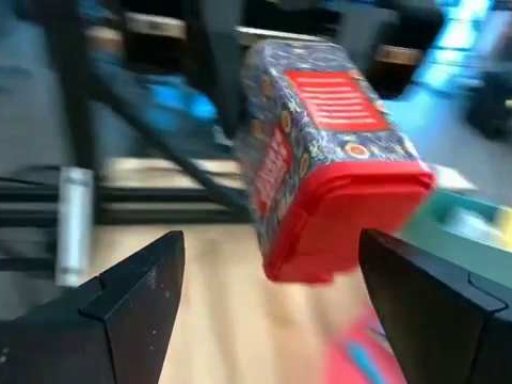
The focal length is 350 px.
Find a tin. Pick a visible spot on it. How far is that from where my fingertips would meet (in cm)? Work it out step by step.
Where the fingertips would meet: at (283, 251), depth ≈ 10.9 cm
Tin: at (322, 160), depth ≈ 9.6 cm
Ahead = object depth − fingertip depth = 9.6 − 10.9 = -1.3 cm
Right of the fingertips ≈ 0.9 cm
Down from the fingertips ≈ -2.7 cm
Distance = √(ahead² + right² + down²) = √((-1.3)² + 0.9² + (-2.7)²) = 3.1 cm
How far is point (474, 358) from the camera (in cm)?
6.2
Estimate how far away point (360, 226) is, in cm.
10.9
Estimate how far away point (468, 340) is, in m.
0.063
